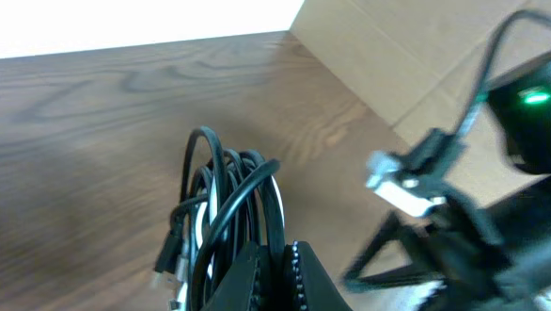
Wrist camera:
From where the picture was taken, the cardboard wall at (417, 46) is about 70.4cm away.
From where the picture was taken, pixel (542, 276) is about 16.6cm away.
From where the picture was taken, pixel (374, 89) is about 80.4cm away.
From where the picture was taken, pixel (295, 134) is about 59.7cm away.
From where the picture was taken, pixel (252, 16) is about 71.6cm away.
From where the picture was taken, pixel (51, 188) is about 32.7cm away.
